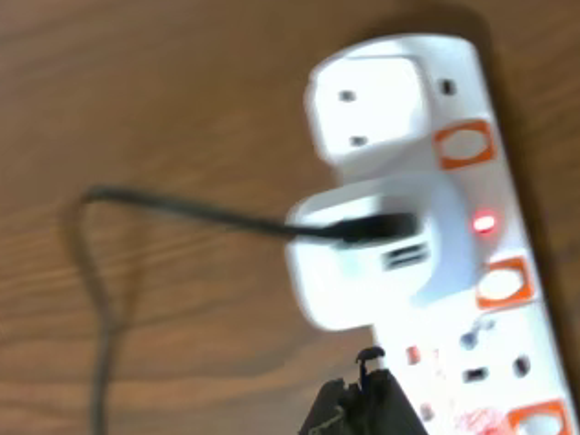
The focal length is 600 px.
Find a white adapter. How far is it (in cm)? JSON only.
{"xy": [443, 290], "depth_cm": 20.2}
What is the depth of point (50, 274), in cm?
34.2
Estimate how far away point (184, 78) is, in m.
0.306
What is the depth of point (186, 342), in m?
0.306
